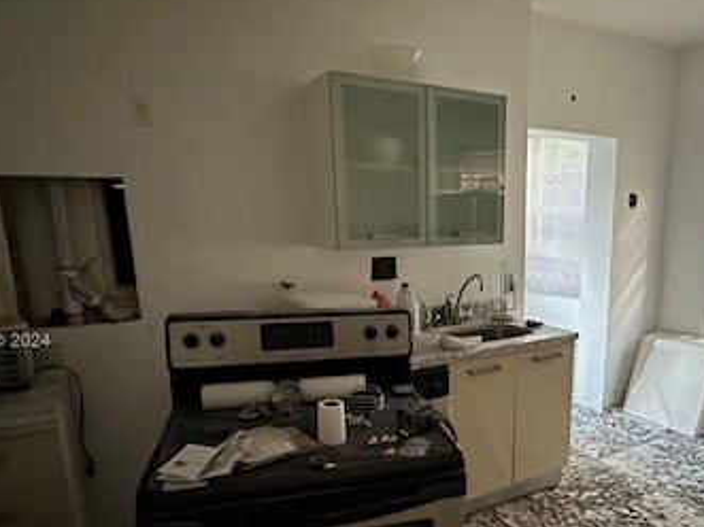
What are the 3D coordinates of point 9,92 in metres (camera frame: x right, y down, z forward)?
(-1.16, -0.57, 2.28)

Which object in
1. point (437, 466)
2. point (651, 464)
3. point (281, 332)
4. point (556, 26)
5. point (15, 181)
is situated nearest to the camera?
point (437, 466)

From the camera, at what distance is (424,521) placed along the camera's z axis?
119 cm

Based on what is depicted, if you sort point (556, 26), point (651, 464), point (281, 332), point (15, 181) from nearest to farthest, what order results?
1. point (281, 332)
2. point (15, 181)
3. point (651, 464)
4. point (556, 26)

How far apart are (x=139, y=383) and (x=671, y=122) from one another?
12.6 ft

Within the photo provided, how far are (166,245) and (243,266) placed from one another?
312 mm

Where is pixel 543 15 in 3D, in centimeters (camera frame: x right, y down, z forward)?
(120, -148, 327)

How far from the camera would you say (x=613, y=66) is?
11.4ft

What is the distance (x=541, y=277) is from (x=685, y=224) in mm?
1279

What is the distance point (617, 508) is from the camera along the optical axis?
2.31m

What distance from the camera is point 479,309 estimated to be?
299cm

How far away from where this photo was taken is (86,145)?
2353mm

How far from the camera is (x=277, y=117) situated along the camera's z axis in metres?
2.58

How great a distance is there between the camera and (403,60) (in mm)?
2576

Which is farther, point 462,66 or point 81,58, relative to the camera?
point 462,66

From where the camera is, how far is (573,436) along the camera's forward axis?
3269 mm

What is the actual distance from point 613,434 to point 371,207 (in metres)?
2.32

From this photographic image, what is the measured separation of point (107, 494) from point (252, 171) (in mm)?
1534

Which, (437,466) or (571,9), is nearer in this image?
(437,466)

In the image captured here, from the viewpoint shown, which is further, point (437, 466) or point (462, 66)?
point (462, 66)

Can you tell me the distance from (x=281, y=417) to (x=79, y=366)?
3.98 feet

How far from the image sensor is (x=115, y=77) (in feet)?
7.81

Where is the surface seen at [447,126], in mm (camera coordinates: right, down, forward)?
(497, -644, 2628)
